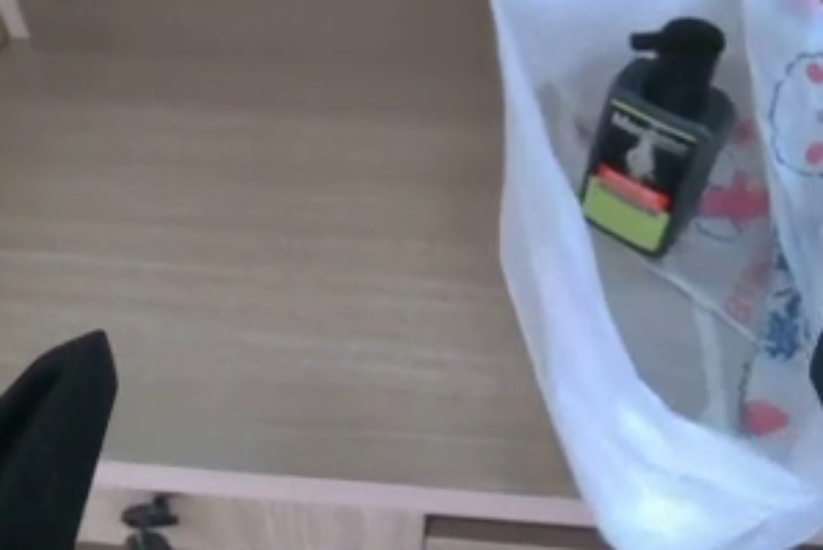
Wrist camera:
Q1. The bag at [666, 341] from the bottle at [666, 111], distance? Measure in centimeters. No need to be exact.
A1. 12

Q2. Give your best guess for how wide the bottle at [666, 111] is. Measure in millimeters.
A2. 59

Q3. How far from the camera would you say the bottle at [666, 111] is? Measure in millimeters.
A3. 445

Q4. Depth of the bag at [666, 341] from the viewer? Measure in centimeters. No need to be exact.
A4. 48

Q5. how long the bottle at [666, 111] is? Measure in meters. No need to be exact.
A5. 0.13

